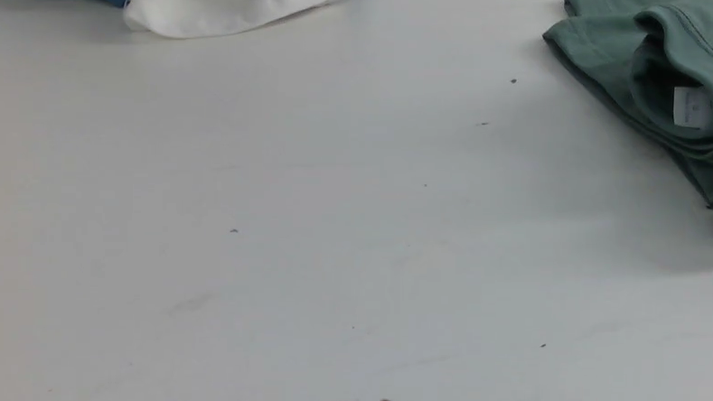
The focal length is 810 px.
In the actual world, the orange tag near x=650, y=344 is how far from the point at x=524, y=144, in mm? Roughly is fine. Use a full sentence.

I'd need a view that shows the orange tag, and this one doesn't.

Give the depth of the small white tag relative to the camera. Give it in mm. Roughly is fine. Use a full sentence.

The distance from the camera to the small white tag is 368 mm.

Distance, the point at x=646, y=333 to the point at x=482, y=57, in mm? Roughly is fine. Reply in plain English.

Straight-line distance, the point at x=646, y=333 to the point at x=482, y=57: 235 mm.

Please report the distance between the lens and the point at x=47, y=158. Give it in mm. Roughly is fine. Use a full sentence.

From the lens, the point at x=47, y=158 is about 447 mm away.

